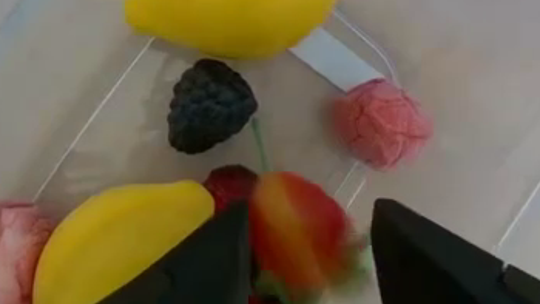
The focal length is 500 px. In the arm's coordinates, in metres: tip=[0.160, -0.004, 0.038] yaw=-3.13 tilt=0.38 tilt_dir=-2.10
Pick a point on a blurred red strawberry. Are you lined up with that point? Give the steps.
Blurred red strawberry: at (298, 238)
Going straight down, the gripper lands at: (295, 217)
Offset right in the image ≈ 0.001 m
Offset up in the image ≈ -0.005 m
Image right, in the arm's axes = (cos(yaw), sin(yaw)) = (cos(-3.13), sin(-3.13)) = (-1.000, -0.012)
Image up, in the arm's axes = (-sin(yaw), cos(yaw)) = (0.012, -1.000)
Move = offset right × image right + offset up × image up = 0.001 × (-1.000, -0.012) + (-0.005) × (0.012, -1.000) = (-0.001, 0.005) m
Target = tip + move = (0.160, -0.004) + (-0.001, 0.005) = (0.159, 0.001) m
Length of the move = √((-0.001)² + 0.005²) = 0.005 m
Lined up (within 0.02 m)? 0.005 < 0.02, so yes
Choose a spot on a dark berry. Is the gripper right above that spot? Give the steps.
Dark berry: at (213, 105)
Going straight down, the gripper lands at: (295, 217)
Offset right in the image ≈ -0.015 m
Offset up in the image ≈ 0.026 m
Image right, in the arm's axes = (cos(yaw), sin(yaw)) = (cos(-3.13), sin(-3.13)) = (-1.000, -0.012)
Image up, in the arm's axes = (-sin(yaw), cos(yaw)) = (0.012, -1.000)
Move = offset right × image right + offset up × image up = -0.015 × (-1.000, -0.012) + 0.026 × (0.012, -1.000) = (0.015, -0.026) m
Target = tip + move = (0.160, -0.004) + (0.015, -0.026) = (0.175, -0.030) m
Length of the move = √(0.015² + (-0.026)²) = 0.030 m
Lined up (within 0.02 m)? 0.030 ≥ 0.02, so no
